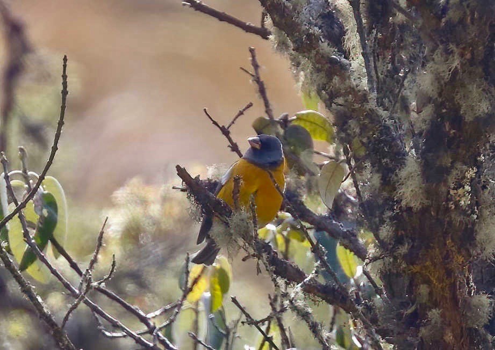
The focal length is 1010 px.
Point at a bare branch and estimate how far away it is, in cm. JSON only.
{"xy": [260, 83], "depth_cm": 96.1}
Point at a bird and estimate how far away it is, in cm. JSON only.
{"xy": [249, 186], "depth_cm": 105.5}
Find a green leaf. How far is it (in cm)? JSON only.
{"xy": [62, 211], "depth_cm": 90.3}
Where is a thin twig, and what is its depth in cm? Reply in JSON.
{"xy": [86, 276], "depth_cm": 79.3}
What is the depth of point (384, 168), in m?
0.742
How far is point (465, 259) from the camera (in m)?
0.715
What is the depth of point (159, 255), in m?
1.410
